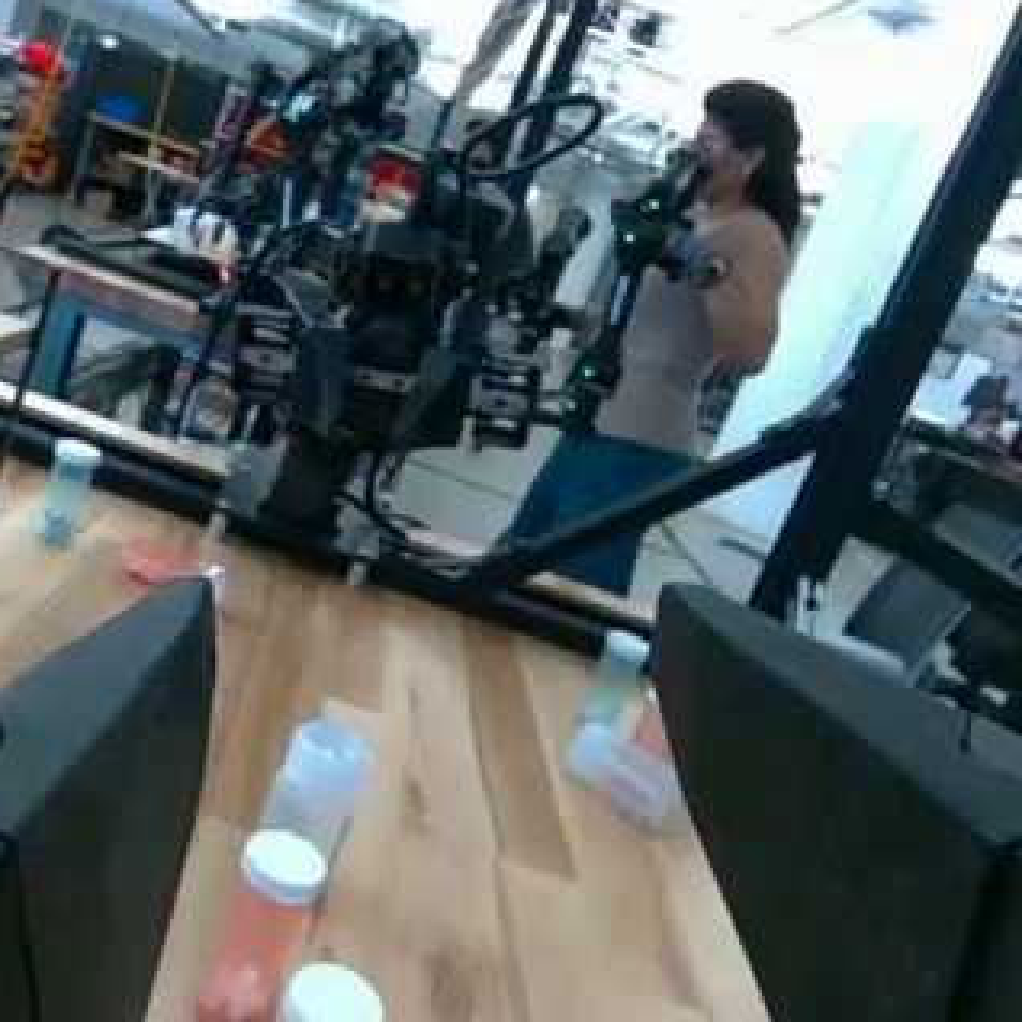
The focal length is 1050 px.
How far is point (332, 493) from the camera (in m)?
0.767
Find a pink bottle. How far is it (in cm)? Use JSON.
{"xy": [265, 936], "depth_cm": 32.8}
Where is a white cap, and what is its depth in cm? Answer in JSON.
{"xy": [277, 862], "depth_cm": 32.2}
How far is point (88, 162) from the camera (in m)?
4.562
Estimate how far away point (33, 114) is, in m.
4.453
